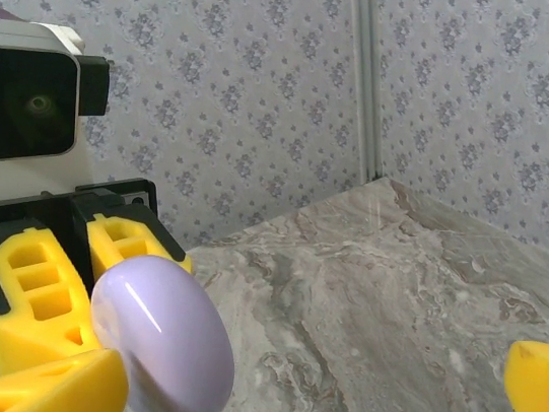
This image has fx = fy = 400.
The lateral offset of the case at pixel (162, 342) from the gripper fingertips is 0.037 m left.
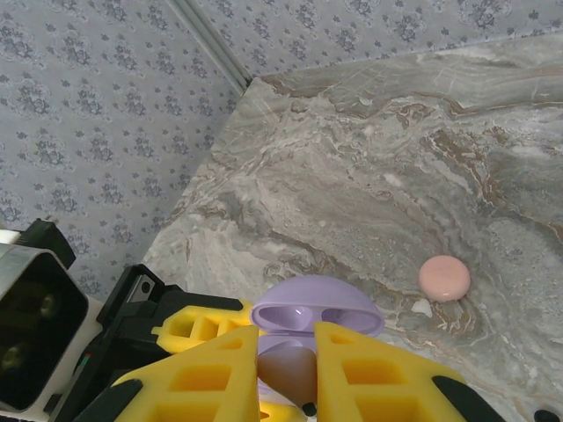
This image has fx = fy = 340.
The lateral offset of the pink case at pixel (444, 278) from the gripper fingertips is 0.164 m right.
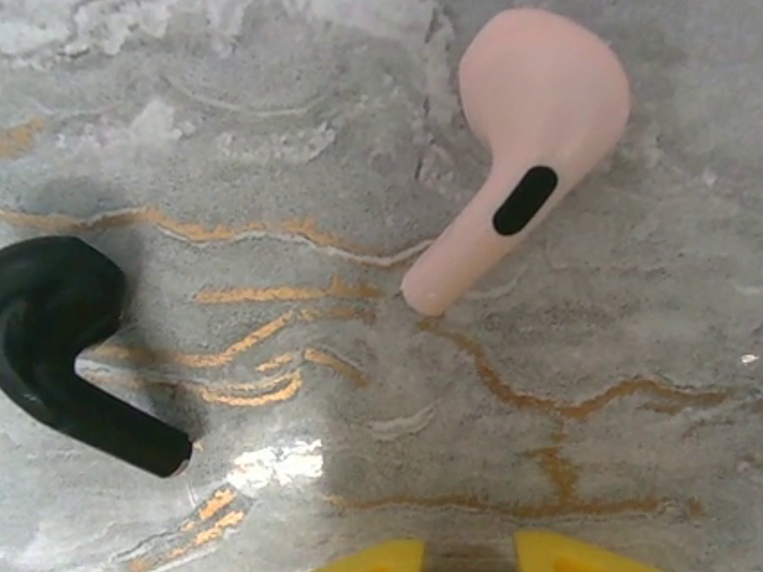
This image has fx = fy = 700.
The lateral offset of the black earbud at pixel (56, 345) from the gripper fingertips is 0.046 m left.
